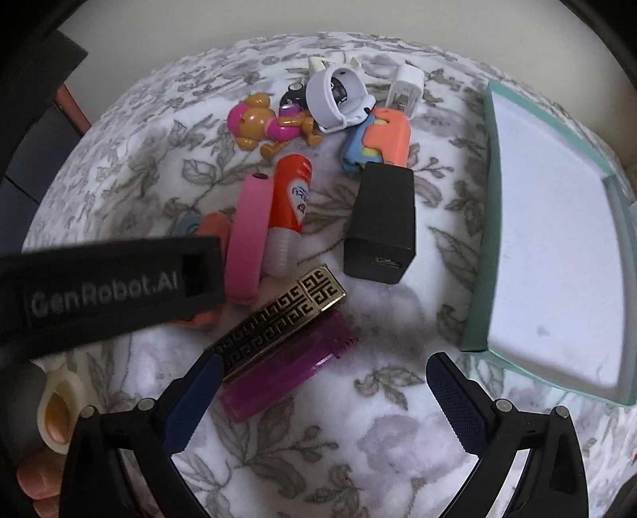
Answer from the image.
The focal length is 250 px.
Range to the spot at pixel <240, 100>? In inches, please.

8.0

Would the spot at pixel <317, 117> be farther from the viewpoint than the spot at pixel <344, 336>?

yes

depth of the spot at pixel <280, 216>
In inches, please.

5.0

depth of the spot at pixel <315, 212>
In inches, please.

5.9

